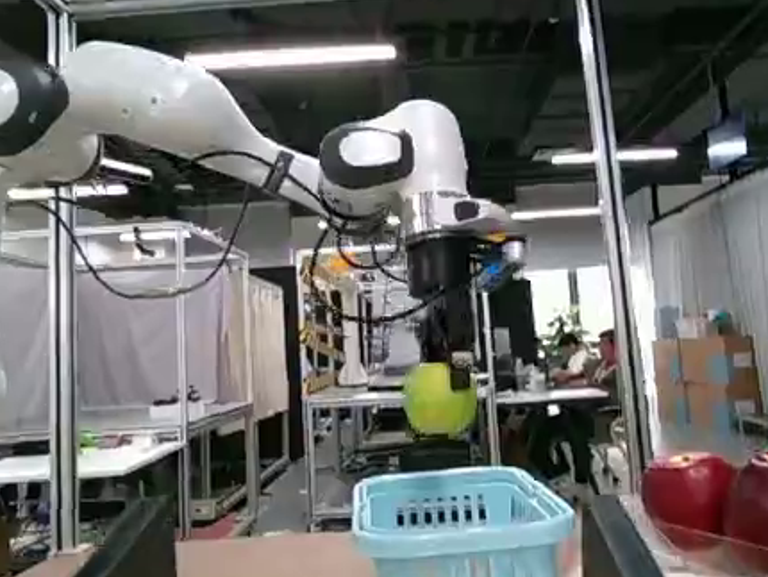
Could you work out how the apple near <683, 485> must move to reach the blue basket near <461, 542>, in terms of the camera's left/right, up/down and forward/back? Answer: 6.6 in left, 3.5 in down, 4.2 in forward.
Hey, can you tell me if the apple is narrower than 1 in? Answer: No.
